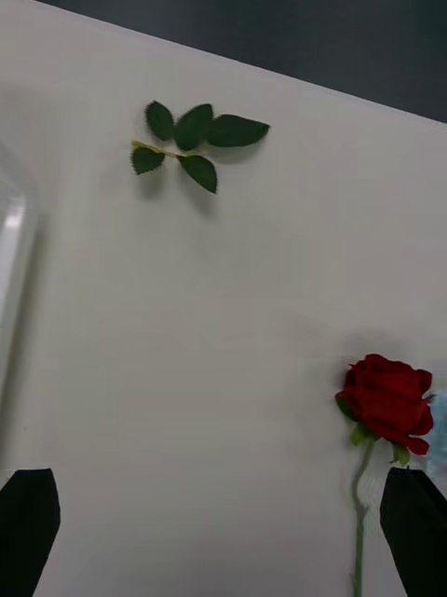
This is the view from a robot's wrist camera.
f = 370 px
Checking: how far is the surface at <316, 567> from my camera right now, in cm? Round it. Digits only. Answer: 32
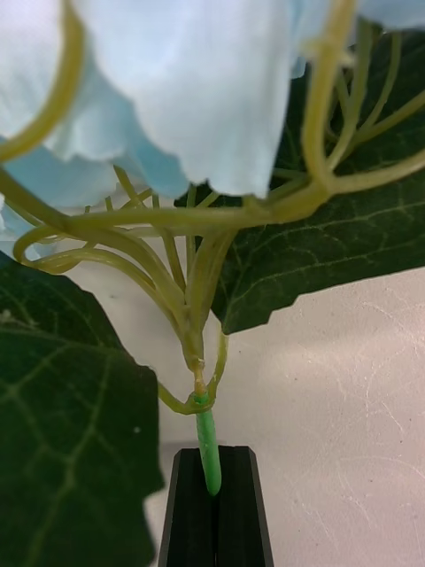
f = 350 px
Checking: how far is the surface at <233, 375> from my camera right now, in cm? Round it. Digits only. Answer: 11
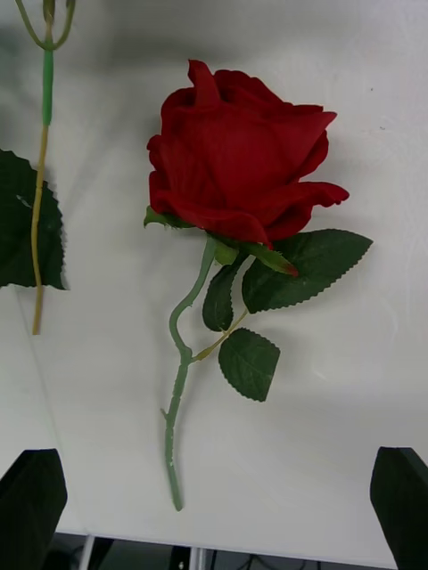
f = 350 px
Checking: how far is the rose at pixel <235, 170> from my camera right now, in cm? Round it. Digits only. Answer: 13
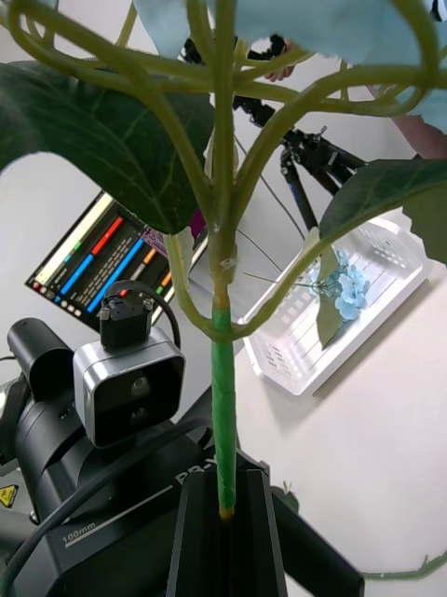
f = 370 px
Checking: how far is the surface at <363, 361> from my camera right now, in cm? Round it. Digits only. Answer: 66
